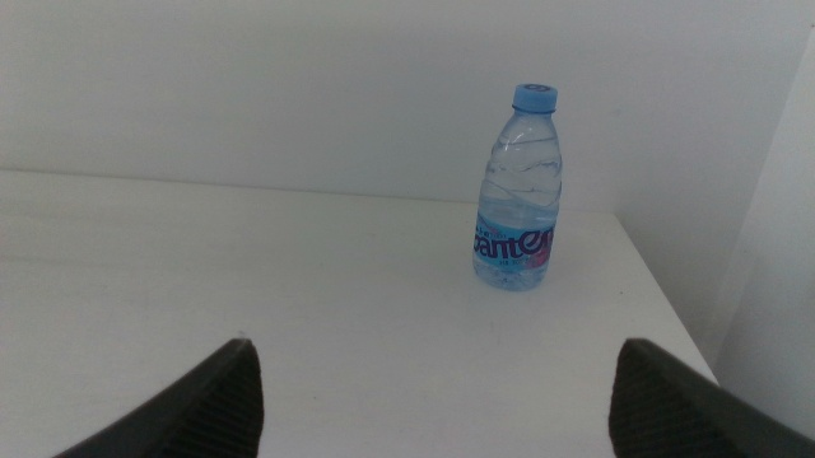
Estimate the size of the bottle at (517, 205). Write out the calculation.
Actual size ≈ 16.9 cm
Edges: (507, 289), (534, 84)
Size in pixels = √((534 − 507)² + (289 − 84)²) = 207 px
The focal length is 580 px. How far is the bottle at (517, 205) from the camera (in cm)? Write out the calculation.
Depth = focal length × actual size / size in pixels = 580 × 16.9 / 207 = 47.4 cm
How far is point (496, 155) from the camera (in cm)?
45.6
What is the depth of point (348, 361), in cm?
39.7
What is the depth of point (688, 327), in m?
0.712
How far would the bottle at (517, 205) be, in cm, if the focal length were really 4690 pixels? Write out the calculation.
Depth = focal length × actual size / size in pixels = 4690 × 16.9 / 207 = 382.9 cm
